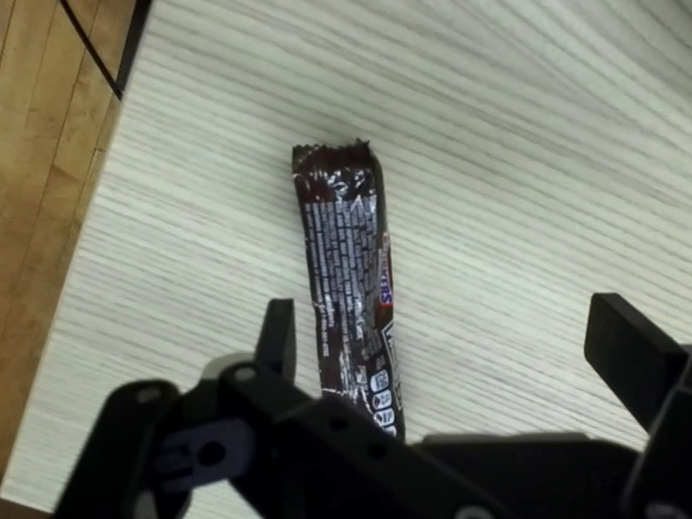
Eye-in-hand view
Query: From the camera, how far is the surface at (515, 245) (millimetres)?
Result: About 220mm.
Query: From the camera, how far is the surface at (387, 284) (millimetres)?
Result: About 210mm.
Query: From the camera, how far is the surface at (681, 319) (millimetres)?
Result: About 234mm.
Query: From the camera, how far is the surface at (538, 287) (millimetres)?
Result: About 227mm.
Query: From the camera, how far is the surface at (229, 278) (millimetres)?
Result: About 220mm.
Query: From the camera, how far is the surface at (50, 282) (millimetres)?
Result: About 998mm.
